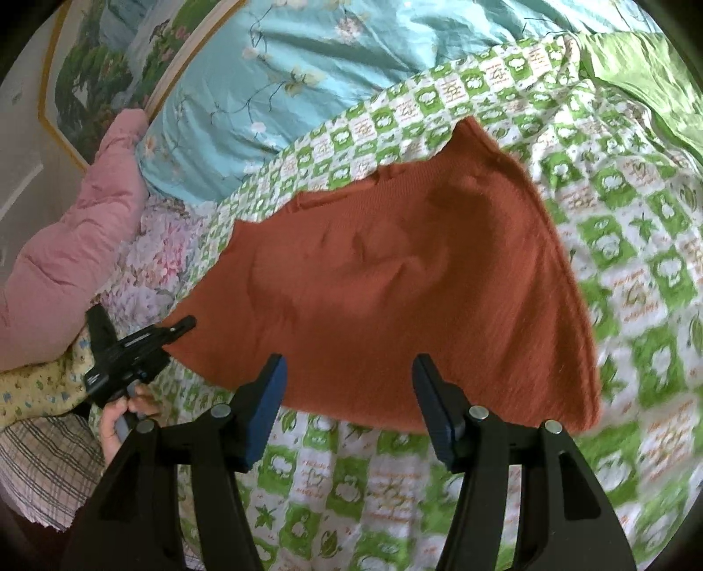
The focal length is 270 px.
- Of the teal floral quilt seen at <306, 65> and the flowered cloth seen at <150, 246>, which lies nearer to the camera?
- That would be the teal floral quilt.
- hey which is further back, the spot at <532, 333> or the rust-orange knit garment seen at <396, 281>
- My answer is the rust-orange knit garment seen at <396, 281>.
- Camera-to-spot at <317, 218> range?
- Roughly 0.367 m from the viewpoint.
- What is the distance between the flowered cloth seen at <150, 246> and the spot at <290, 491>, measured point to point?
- Best guess: 0.709 m.
